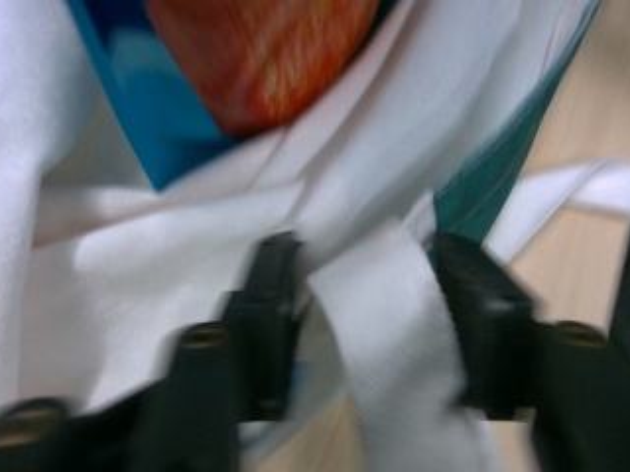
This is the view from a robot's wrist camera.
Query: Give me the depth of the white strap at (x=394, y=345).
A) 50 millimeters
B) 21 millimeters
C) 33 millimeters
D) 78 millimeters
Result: D
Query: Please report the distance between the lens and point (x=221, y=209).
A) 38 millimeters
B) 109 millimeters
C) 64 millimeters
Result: B
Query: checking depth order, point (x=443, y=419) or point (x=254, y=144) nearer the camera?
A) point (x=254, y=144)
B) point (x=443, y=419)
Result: B
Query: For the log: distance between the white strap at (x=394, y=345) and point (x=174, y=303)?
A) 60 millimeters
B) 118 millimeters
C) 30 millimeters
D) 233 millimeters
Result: A
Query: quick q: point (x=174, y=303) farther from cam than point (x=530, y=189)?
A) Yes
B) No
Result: B
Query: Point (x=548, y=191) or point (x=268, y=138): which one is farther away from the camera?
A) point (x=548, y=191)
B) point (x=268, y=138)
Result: A
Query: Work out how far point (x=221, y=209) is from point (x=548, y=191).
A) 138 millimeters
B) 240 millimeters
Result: A
